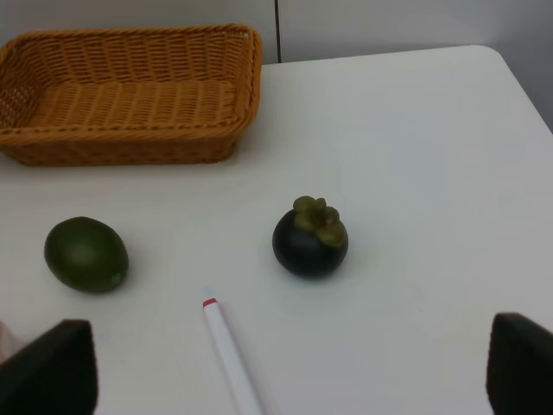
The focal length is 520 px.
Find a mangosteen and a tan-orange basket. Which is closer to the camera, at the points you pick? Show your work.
Mangosteen: pixel (309, 235), depth ≈ 40.3 cm
Tan-orange basket: pixel (102, 97), depth ≈ 62.3 cm
Depths: 40.3 < 62.3
Closer: mangosteen
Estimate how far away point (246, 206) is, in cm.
49.6
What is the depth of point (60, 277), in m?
0.415
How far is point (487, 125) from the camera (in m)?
0.549
